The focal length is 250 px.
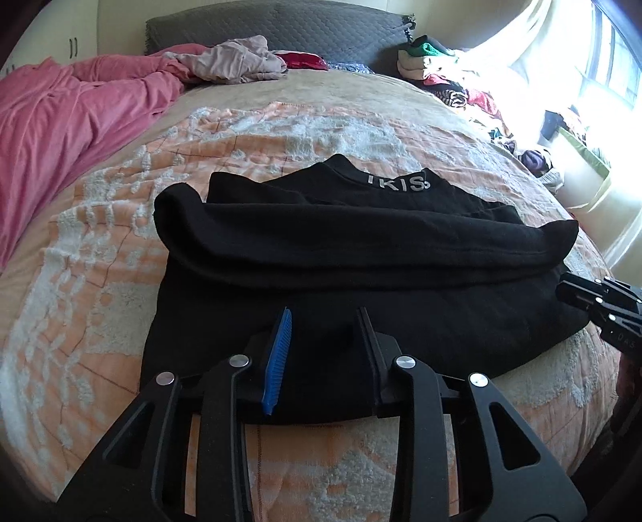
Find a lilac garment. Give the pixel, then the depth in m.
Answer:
(232, 60), 0.717 m

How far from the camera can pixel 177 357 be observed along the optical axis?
115 millimetres

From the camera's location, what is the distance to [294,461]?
0.327 ft

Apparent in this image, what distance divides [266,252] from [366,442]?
12.6cm

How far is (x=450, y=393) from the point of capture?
6.3cm

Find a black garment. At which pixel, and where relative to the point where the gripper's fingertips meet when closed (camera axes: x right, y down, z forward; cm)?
(361, 249), offset (2.6, -3.9, 2.2)

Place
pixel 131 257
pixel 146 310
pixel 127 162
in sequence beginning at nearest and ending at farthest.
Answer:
pixel 146 310 → pixel 131 257 → pixel 127 162

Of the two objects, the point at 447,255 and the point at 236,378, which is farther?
the point at 447,255

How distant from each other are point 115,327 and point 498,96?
205.1 cm

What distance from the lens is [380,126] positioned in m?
0.465

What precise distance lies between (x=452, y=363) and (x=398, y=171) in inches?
10.96

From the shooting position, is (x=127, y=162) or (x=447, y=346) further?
(x=127, y=162)

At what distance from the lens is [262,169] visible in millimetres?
282

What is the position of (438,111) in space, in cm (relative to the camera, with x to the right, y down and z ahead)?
(44.4, -54.4, 73.9)

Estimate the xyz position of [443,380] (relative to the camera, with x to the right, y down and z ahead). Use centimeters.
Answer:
(4.1, 4.2, 6.8)

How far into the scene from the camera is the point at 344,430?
0.374 ft

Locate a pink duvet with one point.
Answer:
[60, 112]

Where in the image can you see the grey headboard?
[280,24]

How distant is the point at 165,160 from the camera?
0.266 metres

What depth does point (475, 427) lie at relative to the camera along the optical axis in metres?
0.046

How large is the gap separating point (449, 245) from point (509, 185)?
0.377 meters
